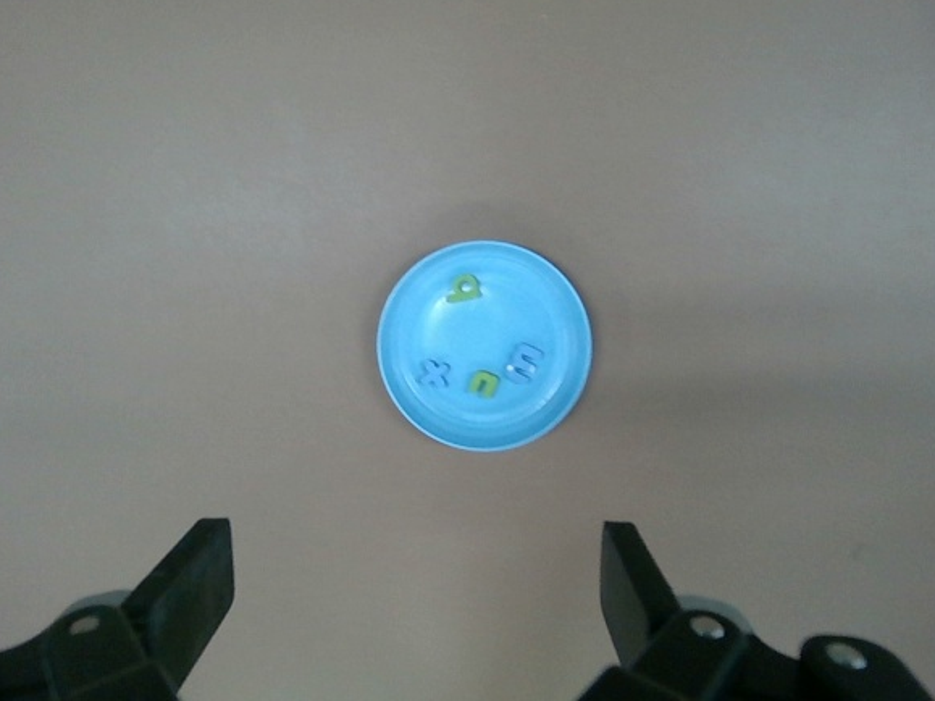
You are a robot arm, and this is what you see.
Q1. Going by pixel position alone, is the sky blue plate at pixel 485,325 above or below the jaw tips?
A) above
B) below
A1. A

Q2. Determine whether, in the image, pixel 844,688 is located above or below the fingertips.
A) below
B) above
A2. A

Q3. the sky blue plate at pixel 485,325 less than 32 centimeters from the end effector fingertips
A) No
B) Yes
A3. A

